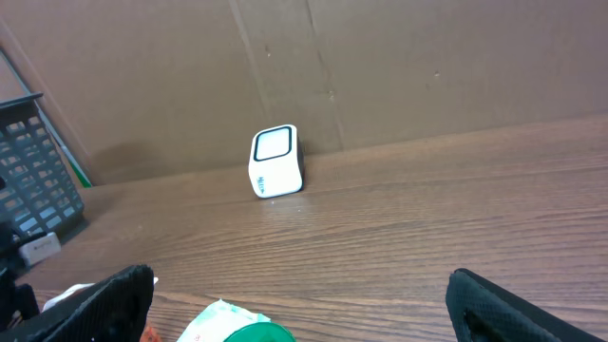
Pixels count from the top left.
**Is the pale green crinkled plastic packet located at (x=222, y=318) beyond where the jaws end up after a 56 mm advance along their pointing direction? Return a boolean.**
true

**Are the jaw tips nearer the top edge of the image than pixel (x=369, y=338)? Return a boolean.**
true

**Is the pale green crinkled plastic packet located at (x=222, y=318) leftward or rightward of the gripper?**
left

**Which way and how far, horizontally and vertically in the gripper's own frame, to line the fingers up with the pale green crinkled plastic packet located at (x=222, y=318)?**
left: 76 mm / down: 180 mm

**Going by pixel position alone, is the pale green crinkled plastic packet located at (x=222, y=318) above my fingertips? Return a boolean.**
false

